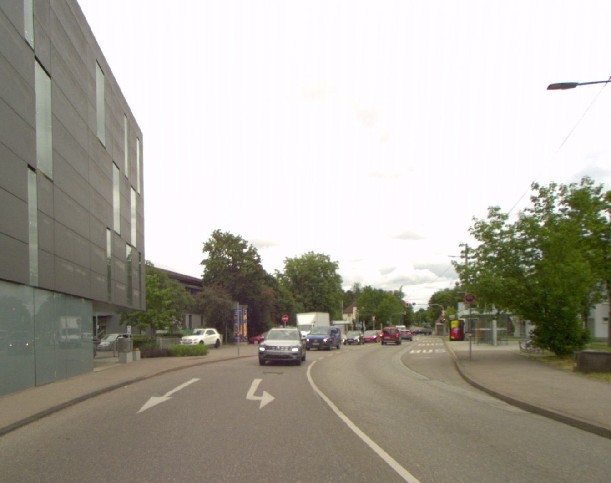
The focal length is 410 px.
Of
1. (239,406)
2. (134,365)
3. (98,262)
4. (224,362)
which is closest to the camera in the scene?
(239,406)

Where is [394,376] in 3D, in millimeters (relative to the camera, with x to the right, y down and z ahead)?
(3177, 4977, 15314)

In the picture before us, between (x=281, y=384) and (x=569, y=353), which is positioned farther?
(x=569, y=353)

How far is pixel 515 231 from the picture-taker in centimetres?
2062

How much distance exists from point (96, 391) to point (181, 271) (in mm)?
41075

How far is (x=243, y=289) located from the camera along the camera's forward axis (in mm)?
45278

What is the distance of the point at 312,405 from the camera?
8.61 metres

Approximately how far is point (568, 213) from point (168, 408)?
17.2 metres

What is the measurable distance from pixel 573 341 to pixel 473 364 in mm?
3862

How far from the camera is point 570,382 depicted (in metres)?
12.4

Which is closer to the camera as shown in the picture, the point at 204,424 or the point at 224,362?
the point at 204,424

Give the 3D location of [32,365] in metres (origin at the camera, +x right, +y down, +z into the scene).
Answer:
(-7.31, 3.16, 9.63)

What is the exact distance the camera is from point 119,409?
7726 mm

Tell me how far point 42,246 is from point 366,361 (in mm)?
16084

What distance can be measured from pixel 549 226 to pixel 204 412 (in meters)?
15.2

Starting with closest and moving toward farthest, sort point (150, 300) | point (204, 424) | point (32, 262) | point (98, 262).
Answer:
point (204, 424), point (32, 262), point (98, 262), point (150, 300)

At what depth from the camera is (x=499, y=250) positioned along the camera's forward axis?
18895mm

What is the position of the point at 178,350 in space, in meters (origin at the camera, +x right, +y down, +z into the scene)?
(-7.62, 6.31, 23.01)

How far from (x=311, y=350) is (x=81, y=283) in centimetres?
2003

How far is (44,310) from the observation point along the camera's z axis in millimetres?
10719

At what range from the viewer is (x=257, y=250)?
49.6 meters

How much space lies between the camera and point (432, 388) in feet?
40.1

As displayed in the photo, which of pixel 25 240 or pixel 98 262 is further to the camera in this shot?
pixel 98 262
